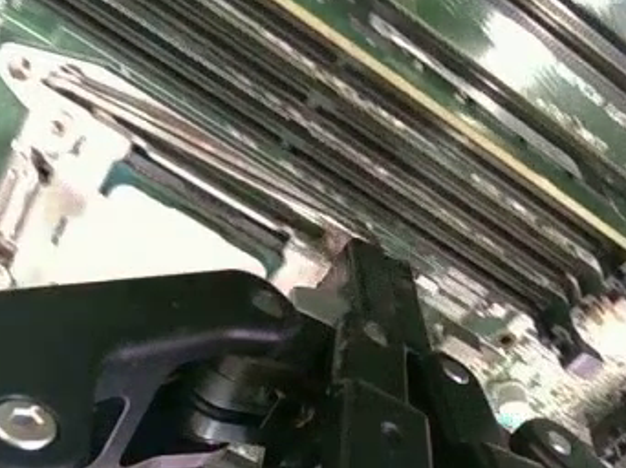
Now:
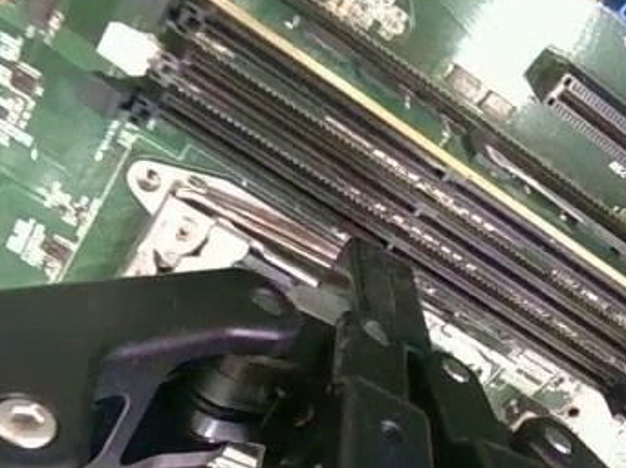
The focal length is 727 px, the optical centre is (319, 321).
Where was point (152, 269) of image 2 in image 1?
[33, 173]
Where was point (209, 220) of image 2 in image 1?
[87, 113]
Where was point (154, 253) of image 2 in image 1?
[32, 151]
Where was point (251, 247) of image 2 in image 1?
[134, 144]
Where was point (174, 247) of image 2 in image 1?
[51, 143]
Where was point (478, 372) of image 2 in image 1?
hidden
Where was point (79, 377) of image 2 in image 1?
on the gripper
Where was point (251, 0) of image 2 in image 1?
out of view
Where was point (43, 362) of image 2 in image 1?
on the gripper
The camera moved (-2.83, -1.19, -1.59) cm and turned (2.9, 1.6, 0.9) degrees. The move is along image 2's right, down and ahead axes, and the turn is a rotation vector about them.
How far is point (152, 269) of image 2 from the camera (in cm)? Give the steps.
Same point in image 1: (33, 173)
Lens distortion: small
With the camera's turn undone = (33, 173) rotated by (-2.9, -1.6, -0.9) degrees = (10, 214)
Parallax in x = 10 − 152 = -142 px
Pixels from centre = 10 − 319 = -309 px
Depth = (focal length × move right − pixels from centre × move ahead) ÷ parallax = (727 × (-2.83) − (-309) × (-1.59)) ÷ (-142) = (-2057.41 − 491.31) ÷ (-142) = -2548.72 ÷ (-142) = 17.9 cm
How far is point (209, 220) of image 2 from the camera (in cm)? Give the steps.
Same point in image 1: (87, 113)
Lens distortion: small
With the camera's turn undone = (87, 113) rotated by (-2.9, -1.6, -0.9) degrees = (65, 154)
Parallax in x = 65 − 209 = -144 px
Pixels from centre = 65 − 319 = -254 px
Depth = (focal length × move right − pixels from centre × move ahead) ÷ parallax = (727 × (-2.83) − (-254) × (-1.59)) ÷ (-144) = (-2057.41 − 403.86) ÷ (-144) = -2461.27 ÷ (-144) = 17.1 cm
